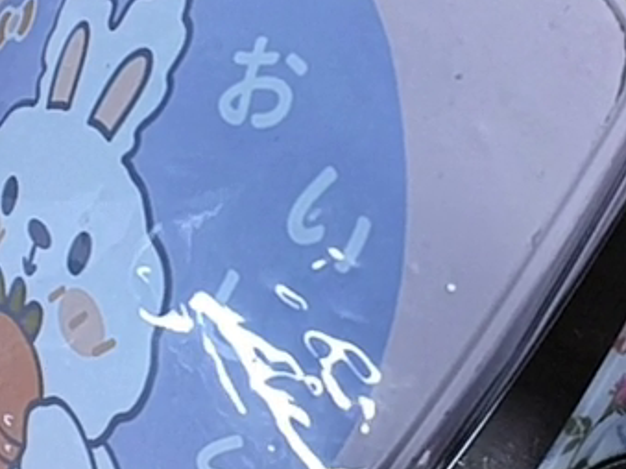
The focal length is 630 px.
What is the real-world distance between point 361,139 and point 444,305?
1.14 inches

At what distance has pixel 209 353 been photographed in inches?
4.30

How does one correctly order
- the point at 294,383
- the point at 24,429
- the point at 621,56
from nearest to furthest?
the point at 621,56, the point at 294,383, the point at 24,429

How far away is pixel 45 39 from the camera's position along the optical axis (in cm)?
14.4

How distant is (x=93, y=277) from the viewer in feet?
0.410

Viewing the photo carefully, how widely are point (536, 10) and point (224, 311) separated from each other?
0.071 m

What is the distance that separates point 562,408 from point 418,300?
0.260ft

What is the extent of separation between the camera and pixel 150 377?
0.116 metres

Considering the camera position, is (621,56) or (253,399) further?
(253,399)

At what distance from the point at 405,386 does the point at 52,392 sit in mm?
84

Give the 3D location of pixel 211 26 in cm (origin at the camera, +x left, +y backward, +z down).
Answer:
(2.0, -11.5, -3.9)

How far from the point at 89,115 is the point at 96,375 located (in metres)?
0.055

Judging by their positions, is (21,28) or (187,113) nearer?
(187,113)

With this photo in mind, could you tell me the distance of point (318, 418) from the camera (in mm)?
98

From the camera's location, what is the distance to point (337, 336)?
97mm

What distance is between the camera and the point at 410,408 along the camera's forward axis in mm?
91

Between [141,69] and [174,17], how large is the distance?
1.2 centimetres

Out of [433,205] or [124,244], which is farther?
[124,244]

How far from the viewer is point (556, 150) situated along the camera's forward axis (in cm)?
8.3

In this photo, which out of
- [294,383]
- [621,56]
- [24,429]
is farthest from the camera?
[24,429]

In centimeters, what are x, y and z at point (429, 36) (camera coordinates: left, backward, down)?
(-1.8, -9.3, -3.1)

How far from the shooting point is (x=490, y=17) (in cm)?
8.9

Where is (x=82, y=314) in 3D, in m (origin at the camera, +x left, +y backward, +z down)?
(0.049, -0.126, 0.017)
